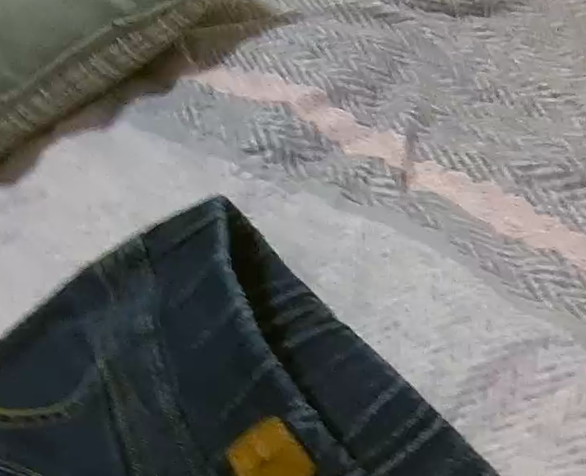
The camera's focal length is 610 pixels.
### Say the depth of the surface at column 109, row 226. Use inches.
13.1 inches

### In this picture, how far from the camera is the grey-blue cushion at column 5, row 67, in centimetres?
36.4 centimetres

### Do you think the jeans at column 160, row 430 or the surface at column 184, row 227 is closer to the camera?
The jeans at column 160, row 430

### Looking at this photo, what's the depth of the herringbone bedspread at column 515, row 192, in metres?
0.274 metres

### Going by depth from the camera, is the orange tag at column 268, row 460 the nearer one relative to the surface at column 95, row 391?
Yes

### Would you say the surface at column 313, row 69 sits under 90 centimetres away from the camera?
Yes

